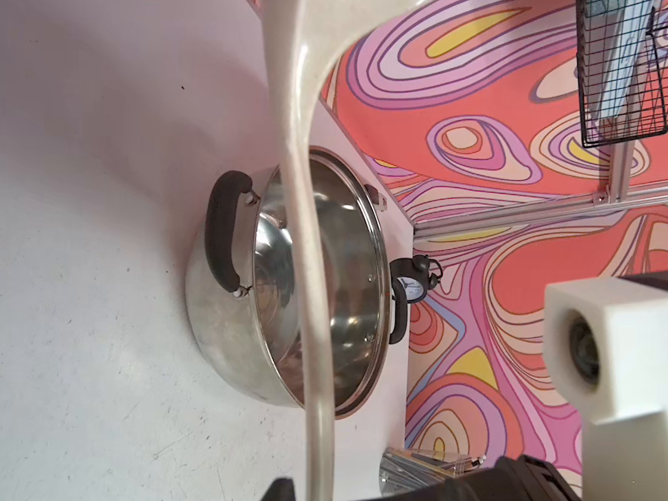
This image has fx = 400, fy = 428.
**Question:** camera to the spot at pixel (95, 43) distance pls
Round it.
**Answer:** 37 cm

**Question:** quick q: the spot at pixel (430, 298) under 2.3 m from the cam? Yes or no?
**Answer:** yes

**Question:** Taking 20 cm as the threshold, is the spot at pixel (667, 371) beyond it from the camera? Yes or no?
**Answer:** no

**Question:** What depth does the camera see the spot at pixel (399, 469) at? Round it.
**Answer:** 68 cm

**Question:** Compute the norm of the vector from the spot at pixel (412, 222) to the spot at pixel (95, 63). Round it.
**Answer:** 79 cm

